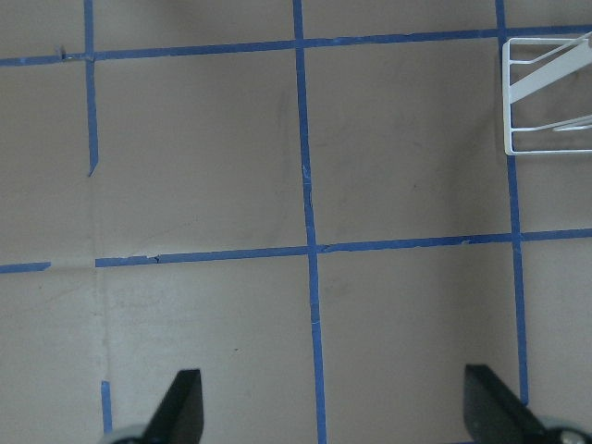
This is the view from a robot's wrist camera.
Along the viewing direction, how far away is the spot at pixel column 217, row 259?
approx. 49.5 cm

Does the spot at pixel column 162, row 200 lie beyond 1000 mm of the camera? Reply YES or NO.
NO

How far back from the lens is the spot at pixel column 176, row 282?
approx. 49.4 cm

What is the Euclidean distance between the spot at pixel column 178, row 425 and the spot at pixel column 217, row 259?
approx. 38.3 cm

